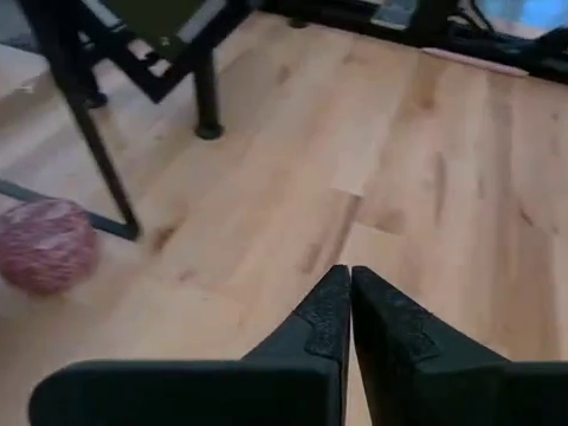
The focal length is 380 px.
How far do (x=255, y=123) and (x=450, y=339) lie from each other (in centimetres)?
37.7

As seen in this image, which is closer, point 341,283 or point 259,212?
point 341,283

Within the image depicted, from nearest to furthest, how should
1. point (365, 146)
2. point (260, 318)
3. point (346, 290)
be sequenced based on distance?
point (346, 290) → point (260, 318) → point (365, 146)

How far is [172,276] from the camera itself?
29.3cm

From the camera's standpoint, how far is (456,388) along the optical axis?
0.043 metres

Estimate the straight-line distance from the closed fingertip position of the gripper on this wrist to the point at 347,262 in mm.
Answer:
198

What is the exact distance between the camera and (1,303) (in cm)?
27.7

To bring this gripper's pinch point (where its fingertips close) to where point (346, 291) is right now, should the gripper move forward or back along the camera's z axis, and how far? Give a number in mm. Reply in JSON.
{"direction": "back", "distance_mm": 23}

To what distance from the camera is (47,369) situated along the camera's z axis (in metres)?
0.249

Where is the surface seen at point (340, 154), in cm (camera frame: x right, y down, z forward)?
(5.8, -6.0, 38.7)

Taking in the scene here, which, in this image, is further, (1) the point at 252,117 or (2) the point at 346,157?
(1) the point at 252,117

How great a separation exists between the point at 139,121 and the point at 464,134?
13.92 inches

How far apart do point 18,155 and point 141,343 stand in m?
0.237

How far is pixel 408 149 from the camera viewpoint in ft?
1.293

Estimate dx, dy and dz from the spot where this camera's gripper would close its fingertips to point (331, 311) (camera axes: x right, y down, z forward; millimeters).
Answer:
(-10, -1, -34)

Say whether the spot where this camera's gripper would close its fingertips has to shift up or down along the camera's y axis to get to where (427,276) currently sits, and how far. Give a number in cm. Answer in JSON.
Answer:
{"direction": "down", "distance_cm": 3.0}

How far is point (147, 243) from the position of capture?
312mm

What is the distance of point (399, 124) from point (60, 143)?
13.68 inches

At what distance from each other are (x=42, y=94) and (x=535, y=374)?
0.232m

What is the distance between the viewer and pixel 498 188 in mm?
360

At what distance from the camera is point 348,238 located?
0.318 meters

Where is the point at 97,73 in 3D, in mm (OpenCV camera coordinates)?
(-218, -164, 470)

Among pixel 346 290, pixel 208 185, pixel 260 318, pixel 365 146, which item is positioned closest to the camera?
pixel 346 290

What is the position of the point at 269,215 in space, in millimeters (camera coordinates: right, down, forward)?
(-12, 3, 332)

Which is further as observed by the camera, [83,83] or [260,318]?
[83,83]

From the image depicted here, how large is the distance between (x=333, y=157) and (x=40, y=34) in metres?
0.255

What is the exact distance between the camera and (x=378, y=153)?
0.390 meters
